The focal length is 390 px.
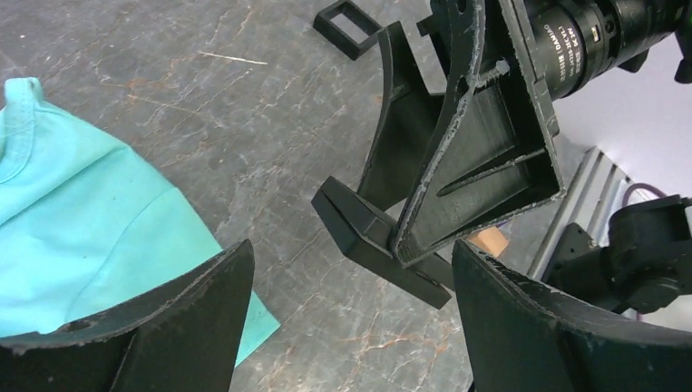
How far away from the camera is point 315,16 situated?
19.75 inches

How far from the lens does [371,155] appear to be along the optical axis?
24.5 centimetres

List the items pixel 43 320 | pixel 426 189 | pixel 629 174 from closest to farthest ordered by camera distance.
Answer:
pixel 426 189 → pixel 43 320 → pixel 629 174

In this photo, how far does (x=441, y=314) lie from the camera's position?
0.366 m

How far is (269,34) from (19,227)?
0.308m

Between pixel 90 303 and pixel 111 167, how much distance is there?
0.345 ft

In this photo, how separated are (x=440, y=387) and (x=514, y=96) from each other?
26.5 centimetres

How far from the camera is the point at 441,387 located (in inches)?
13.02

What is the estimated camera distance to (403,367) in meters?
0.327

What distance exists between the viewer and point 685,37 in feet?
0.649

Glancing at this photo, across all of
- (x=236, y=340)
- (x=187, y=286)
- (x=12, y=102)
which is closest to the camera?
(x=187, y=286)

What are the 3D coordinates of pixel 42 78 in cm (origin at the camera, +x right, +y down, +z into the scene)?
(-24.6, -9.5, 32.4)

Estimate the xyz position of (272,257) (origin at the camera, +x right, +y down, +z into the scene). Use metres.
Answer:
(-0.061, 0.051, 0.329)

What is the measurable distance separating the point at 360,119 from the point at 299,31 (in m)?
0.136

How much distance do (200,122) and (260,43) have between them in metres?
0.135

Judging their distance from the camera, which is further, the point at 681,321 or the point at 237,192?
the point at 681,321

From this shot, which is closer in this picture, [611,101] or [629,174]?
[611,101]

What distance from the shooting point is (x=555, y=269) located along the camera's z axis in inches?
17.14

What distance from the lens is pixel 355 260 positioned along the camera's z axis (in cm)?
17.7

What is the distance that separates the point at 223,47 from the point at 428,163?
328mm

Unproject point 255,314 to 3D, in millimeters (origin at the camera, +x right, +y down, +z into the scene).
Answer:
(-68, 89, 295)

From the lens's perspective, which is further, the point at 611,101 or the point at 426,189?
the point at 611,101

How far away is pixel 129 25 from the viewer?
382 mm
